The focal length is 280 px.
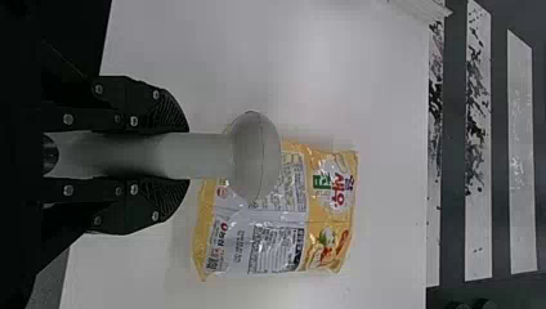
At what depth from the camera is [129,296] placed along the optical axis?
0.969 ft

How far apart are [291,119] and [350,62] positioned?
17.0 centimetres

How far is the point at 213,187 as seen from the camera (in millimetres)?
308

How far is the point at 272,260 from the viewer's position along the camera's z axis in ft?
1.052

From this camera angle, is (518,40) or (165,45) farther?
(518,40)

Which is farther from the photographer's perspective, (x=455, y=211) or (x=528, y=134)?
(x=528, y=134)

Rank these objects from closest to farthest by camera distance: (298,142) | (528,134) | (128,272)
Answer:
(128,272) → (298,142) → (528,134)

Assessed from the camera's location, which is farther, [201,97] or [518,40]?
[518,40]

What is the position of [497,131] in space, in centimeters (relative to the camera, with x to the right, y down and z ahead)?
(190.2, -18.5, 239.2)

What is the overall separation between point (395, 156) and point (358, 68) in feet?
0.595

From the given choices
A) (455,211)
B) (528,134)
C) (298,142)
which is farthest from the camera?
(528,134)

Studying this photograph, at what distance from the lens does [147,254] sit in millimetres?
307

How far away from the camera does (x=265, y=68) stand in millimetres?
402

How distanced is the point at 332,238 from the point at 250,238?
0.116 metres

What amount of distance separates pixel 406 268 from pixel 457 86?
6.776 feet

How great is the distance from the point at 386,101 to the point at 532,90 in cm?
336.9

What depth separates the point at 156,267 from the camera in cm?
31.1

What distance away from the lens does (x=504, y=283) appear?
2272 millimetres

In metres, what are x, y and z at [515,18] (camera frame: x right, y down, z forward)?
(2.351, -1.330, 2.742)

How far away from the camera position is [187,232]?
330 millimetres

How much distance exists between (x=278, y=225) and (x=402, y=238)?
32.3 cm

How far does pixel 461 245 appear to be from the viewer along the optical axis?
1993 millimetres

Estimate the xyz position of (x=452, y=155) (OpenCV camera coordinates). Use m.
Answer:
(1.267, 0.013, 2.010)
